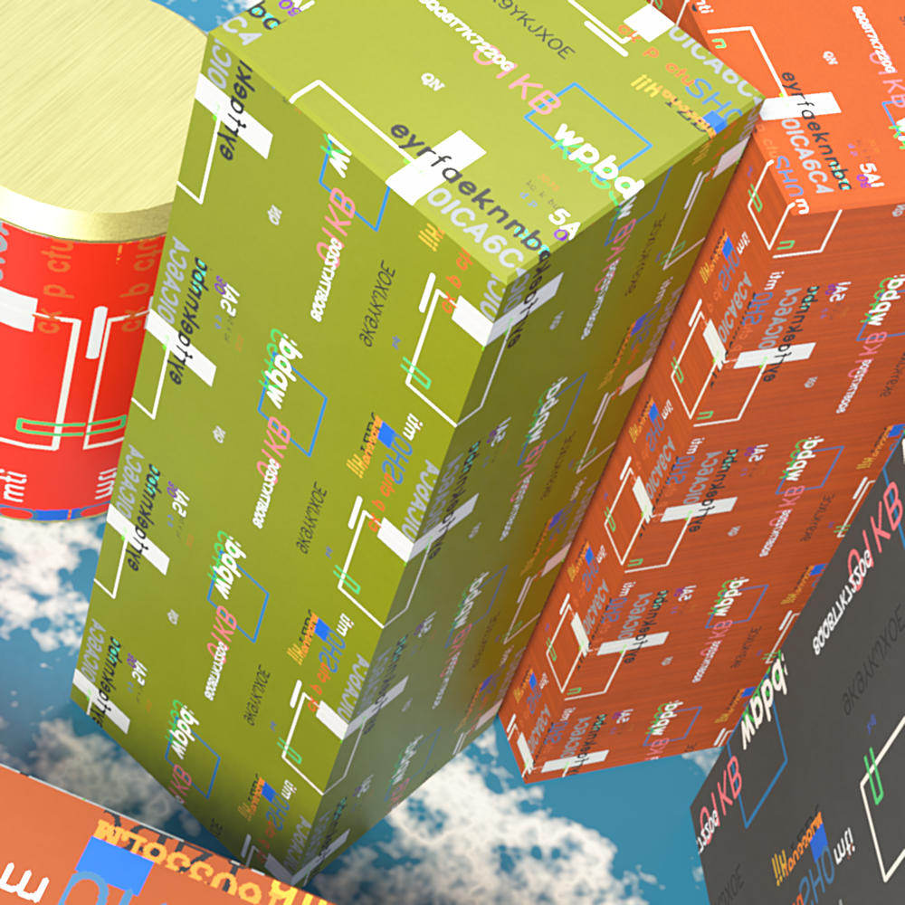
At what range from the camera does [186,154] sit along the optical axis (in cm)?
49.5

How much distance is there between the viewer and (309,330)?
1.633ft

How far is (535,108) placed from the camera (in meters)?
0.477

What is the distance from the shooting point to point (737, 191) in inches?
20.19

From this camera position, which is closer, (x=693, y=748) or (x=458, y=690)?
(x=458, y=690)

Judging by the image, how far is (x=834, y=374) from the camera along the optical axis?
544mm

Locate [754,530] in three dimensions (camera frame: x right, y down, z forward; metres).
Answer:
(0.062, 0.016, 0.586)

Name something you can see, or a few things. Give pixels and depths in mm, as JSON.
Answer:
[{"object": "box", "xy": [385, 387], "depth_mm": 491}]

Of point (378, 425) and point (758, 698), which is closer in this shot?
point (378, 425)

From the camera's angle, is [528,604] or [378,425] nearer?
[378,425]

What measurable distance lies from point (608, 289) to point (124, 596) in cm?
15.0

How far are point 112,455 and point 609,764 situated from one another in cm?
13.5

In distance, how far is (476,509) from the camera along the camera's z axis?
1.727ft

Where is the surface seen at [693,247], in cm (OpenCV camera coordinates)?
(4.4, -3.8, 52.0)

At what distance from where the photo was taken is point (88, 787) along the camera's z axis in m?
0.626

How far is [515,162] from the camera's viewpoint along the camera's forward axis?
0.468m

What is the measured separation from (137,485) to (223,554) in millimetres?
24

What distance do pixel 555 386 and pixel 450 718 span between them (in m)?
0.132
